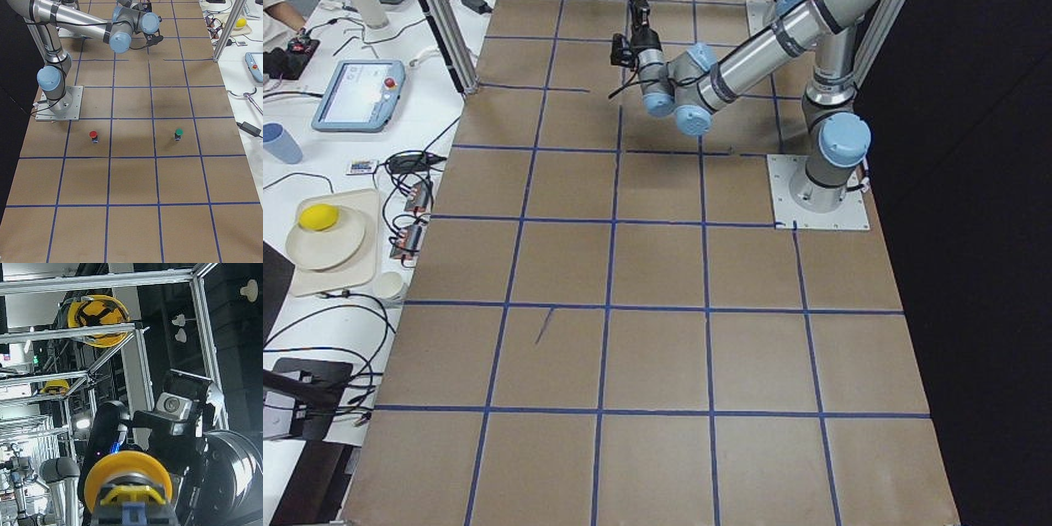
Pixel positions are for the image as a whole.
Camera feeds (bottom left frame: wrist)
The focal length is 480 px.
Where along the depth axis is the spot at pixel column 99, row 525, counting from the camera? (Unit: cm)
15.6 cm
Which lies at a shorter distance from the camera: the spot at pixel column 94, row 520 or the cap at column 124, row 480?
the spot at pixel column 94, row 520
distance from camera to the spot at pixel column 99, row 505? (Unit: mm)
170 mm
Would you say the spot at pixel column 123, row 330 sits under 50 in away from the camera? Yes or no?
no
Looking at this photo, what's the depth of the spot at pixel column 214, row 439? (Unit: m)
0.350 m
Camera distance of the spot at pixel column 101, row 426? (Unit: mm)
390 mm
